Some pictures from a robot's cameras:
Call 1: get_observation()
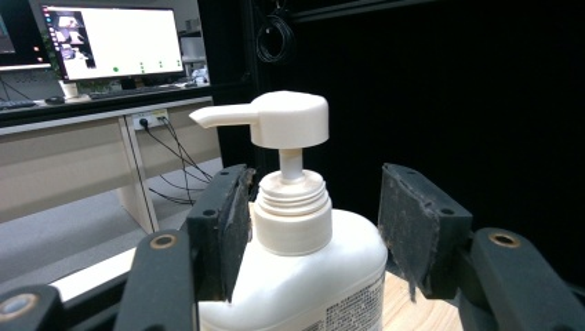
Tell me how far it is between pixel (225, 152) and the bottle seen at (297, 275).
1.35 metres or so.
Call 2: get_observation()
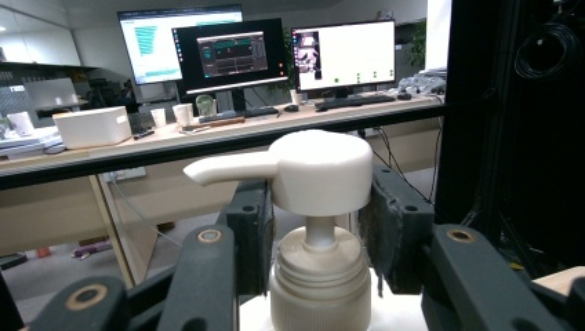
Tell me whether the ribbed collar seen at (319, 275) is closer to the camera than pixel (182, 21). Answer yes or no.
yes
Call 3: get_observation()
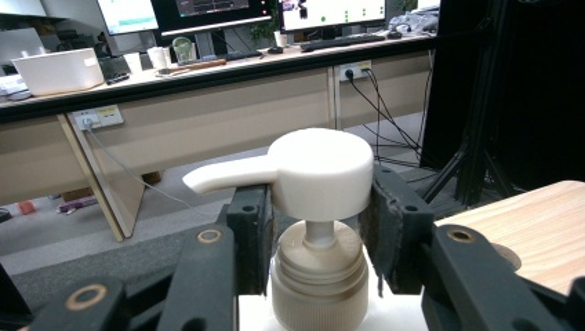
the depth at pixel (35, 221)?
About 1.72 metres.
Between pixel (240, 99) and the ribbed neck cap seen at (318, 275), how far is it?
It's about 1.38 metres.
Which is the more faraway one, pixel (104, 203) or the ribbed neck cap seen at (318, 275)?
Pixel (104, 203) lies farther out.
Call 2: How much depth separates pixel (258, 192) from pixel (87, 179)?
1.18 metres farther.
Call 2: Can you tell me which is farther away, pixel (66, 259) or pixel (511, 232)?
Pixel (66, 259) sits farther back.
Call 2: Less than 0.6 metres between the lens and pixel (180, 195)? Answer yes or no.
no
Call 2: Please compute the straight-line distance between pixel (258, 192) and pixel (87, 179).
It's about 1.47 metres.
